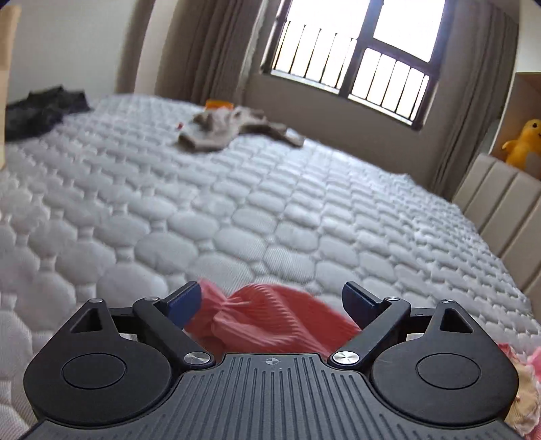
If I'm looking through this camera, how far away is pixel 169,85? Roughly 162cm.
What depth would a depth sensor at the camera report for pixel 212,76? Estimated at 170cm.
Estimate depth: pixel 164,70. I'd say 146cm.
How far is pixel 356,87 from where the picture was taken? It's 166cm away.
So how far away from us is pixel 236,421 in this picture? About 4cm.
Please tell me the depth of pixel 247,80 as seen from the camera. It's about 175cm away.
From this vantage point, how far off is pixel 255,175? Roughly 55cm from the viewpoint.
